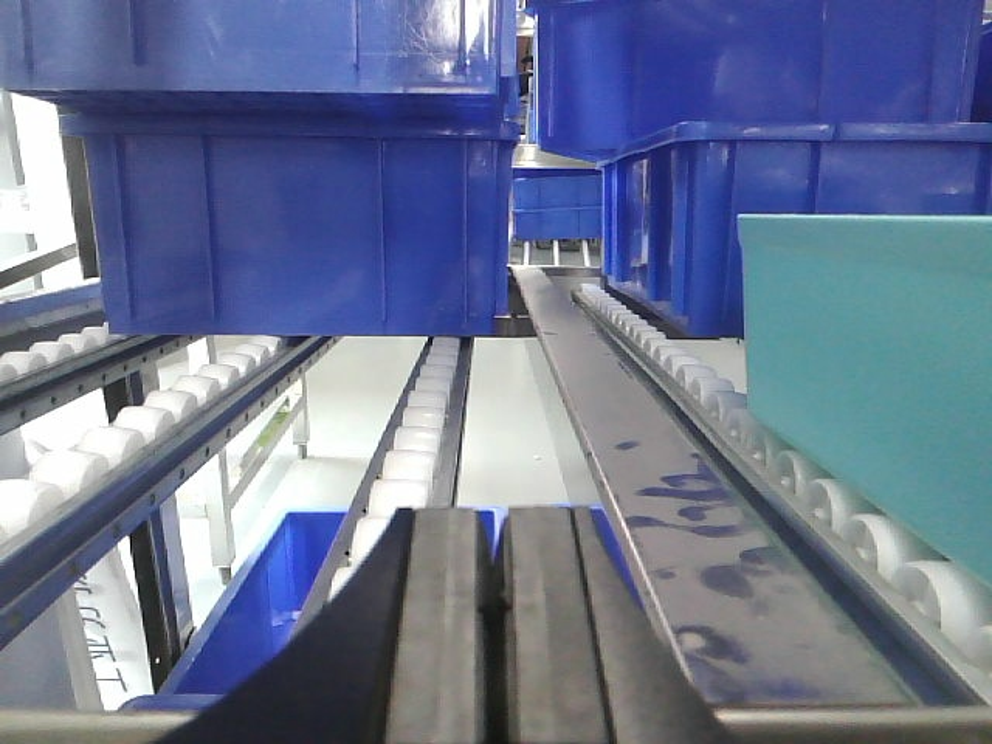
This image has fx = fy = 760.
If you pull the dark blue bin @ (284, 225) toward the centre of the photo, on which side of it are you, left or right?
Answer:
Right
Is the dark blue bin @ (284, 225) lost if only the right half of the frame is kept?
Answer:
Yes
